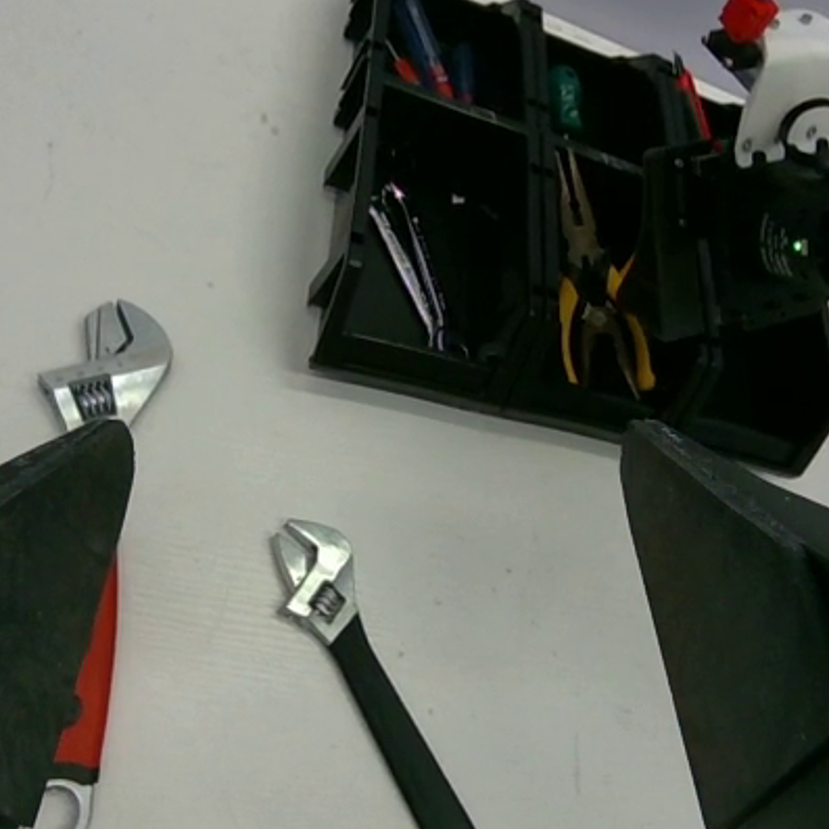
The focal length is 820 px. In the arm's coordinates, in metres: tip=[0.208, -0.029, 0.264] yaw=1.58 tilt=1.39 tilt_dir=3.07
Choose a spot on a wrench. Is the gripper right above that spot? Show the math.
Wrench: pixel (314, 556)
Going straight down, the gripper lands at: (161, 643)
Gap right in the picture ≈ 0.071 m
Gap up in the picture ≈ 0.047 m
Picture right, in the arm's axes = (cos(yaw), sin(yaw)) = (cos(1.58), sin(1.58)) = (-0.009, 1.000)
Picture up, in the arm's axes = (-sin(yaw), cos(yaw)) = (-1.000, -0.009)
Move = gap right × picture right + gap up × picture up = 0.071 × (-0.009, 1.000) + 0.047 × (-1.000, -0.009) = (-0.048, 0.071) m
Target = tip + move = (0.208, -0.029) + (-0.048, 0.071) = (0.160, 0.042) m
Distance to move = √((-0.048)² + 0.071²) = 0.086 m
Lined up (within 0.02 m)? 0.086 ≥ 0.02, so no
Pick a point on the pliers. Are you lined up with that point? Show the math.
Pliers: pixel (589, 289)
Going straight down, the gripper lands at: (161, 643)
Gap right in the picture ≈ 0.236 m
Gap up in the picture ≈ 0.225 m
Picture right, in the arm's axes = (cos(yaw), sin(yaw)) = (cos(1.58), sin(1.58)) = (-0.009, 1.000)
Picture up, in the arm's axes = (-sin(yaw), cos(yaw)) = (-1.000, -0.009)
Move = gap right × picture right + gap up × picture up = 0.236 × (-0.009, 1.000) + 0.225 × (-1.000, -0.009) = (-0.227, 0.234) m
Target = tip + move = (0.208, -0.029) + (-0.227, 0.234) = (-0.019, 0.205) m
Distance to move = √((-0.227)² + 0.234²) = 0.326 m
Lined up (within 0.02 m)? 0.326 ≥ 0.02, so no
